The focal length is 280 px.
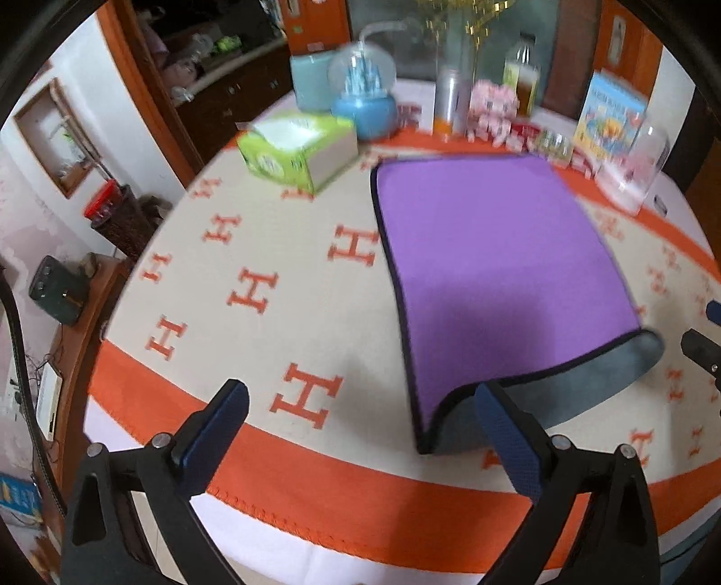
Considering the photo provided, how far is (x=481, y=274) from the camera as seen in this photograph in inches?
9.32

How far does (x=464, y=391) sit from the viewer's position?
0.591ft

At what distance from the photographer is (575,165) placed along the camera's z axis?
324 mm

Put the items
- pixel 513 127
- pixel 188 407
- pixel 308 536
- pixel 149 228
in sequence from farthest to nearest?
pixel 149 228 → pixel 513 127 → pixel 188 407 → pixel 308 536

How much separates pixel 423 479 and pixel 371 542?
0.215 feet

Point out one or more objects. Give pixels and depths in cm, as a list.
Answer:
- green tissue box (295, 151): 26.3 cm
- blue snow globe (364, 97): 30.2 cm
- cream tablecloth (280, 252): 27.6 cm

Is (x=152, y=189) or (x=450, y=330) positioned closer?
(x=450, y=330)

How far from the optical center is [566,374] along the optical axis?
18.0 centimetres

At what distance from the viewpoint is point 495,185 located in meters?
0.29

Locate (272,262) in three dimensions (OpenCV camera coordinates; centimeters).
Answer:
(-8.8, -4.3, 27.2)

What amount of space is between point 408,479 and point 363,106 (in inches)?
16.62

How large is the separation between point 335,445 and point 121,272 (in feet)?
4.22

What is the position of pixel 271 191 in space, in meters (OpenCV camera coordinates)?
(-0.113, -0.148, 0.327)

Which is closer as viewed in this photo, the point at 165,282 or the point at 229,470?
the point at 229,470

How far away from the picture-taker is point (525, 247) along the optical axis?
0.25 m

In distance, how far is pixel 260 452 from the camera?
0.19 meters

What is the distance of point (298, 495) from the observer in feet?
0.56

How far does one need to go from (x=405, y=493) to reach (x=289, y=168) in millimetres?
341
